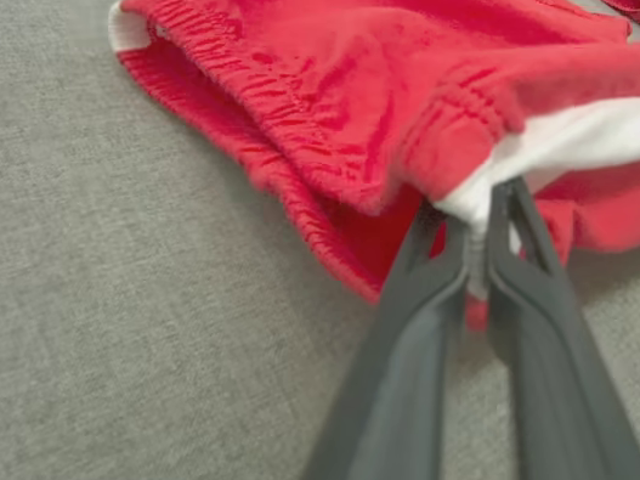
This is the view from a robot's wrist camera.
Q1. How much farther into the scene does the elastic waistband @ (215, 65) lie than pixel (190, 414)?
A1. 5.3 cm

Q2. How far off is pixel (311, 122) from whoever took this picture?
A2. 19.2 cm

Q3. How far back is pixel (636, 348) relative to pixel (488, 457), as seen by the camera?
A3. 3.0 cm

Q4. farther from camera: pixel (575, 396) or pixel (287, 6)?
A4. pixel (287, 6)

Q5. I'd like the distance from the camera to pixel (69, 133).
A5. 19.9 cm

